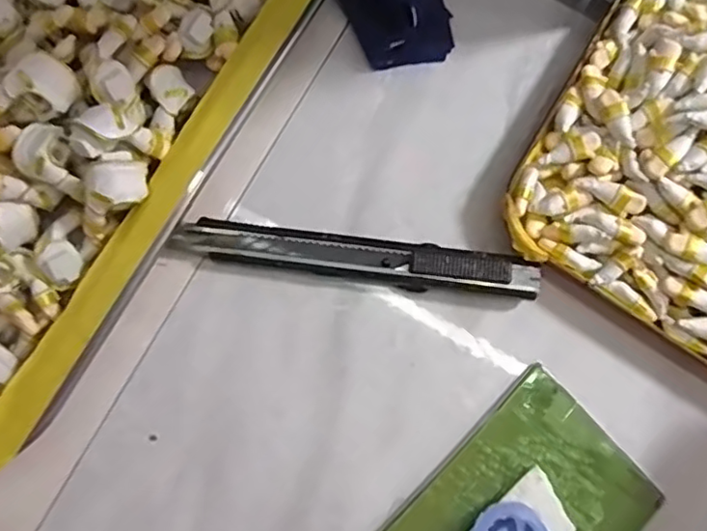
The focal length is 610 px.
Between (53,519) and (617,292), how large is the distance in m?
0.211

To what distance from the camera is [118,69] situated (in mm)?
200

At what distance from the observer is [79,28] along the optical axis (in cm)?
20.8

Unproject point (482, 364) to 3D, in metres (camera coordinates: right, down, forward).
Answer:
(0.047, 0.036, 0.221)

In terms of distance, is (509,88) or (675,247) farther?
(509,88)

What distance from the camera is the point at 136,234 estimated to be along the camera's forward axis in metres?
0.203

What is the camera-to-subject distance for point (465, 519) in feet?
0.682

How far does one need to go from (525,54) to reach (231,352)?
16.1cm

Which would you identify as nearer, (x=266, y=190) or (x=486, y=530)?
(x=486, y=530)

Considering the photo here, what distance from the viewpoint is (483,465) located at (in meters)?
0.212

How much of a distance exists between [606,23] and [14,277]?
23.1cm

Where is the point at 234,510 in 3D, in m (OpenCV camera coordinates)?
(-0.041, 0.085, 0.213)

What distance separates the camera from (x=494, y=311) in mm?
224

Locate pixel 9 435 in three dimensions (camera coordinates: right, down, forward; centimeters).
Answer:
(-10.8, 5.4, 19.3)

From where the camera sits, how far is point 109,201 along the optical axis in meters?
0.195

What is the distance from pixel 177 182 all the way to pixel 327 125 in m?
0.062

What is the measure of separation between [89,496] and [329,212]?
0.131 m

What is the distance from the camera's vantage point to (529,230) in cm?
22.1

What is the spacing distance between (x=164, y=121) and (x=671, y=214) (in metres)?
0.181

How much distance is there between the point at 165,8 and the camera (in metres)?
0.213

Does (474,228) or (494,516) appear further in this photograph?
(474,228)
